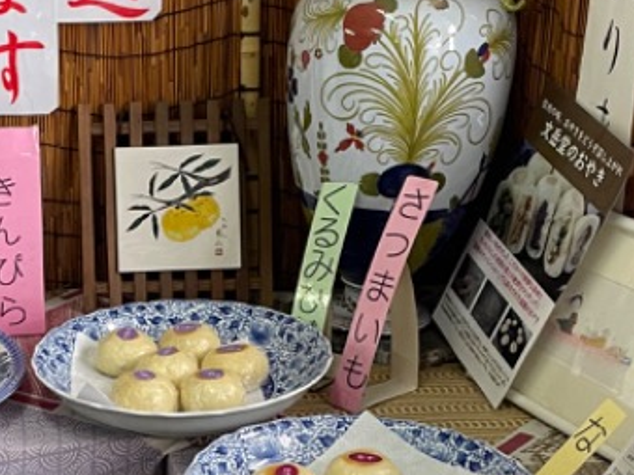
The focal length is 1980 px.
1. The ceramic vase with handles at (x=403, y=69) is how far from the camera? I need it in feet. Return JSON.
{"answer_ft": 6.5}
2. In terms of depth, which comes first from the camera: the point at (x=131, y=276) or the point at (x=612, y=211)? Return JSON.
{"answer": "point at (x=612, y=211)"}
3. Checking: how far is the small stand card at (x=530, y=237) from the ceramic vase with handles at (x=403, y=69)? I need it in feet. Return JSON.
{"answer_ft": 0.7}
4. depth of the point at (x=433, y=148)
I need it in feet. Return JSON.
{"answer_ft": 6.6}
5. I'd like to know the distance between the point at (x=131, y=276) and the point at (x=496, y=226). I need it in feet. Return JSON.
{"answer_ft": 1.3}
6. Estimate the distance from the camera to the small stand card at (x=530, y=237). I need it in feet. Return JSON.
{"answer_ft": 6.5}
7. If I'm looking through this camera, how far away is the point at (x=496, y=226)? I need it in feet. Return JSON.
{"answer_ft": 6.8}
